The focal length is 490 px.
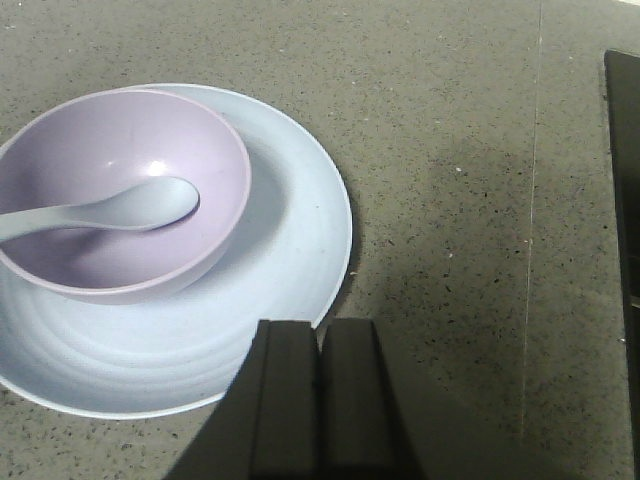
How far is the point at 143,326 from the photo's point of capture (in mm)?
268

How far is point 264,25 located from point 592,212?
0.305 m

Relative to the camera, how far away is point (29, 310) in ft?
0.874

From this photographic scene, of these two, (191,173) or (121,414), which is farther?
(191,173)

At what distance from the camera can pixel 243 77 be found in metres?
0.399

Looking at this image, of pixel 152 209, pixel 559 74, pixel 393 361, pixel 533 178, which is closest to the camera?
pixel 393 361

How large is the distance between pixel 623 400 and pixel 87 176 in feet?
1.086

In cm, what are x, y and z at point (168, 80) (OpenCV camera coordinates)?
(-11.8, -11.2, 38.9)

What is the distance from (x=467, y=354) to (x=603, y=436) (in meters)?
0.078

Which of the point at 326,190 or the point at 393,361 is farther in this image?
the point at 326,190

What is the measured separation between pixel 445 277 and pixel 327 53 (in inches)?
8.85

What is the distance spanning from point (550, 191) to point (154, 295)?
0.916ft

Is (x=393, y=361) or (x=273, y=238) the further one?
(x=273, y=238)

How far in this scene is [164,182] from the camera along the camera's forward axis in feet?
1.012

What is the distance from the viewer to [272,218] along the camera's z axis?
1.028 ft

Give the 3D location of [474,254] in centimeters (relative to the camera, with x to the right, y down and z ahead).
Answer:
(10.0, 2.0, 32.2)

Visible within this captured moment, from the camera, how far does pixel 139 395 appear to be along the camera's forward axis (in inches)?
9.33

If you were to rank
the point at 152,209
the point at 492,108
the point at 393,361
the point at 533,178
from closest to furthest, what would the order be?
the point at 393,361 < the point at 152,209 < the point at 533,178 < the point at 492,108

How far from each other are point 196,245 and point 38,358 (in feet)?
0.318

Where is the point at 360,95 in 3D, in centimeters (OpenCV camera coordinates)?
(3.2, -10.3, 39.9)

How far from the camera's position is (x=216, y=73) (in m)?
0.398

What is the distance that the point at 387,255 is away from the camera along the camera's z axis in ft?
1.032

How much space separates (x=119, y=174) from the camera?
12.11 inches
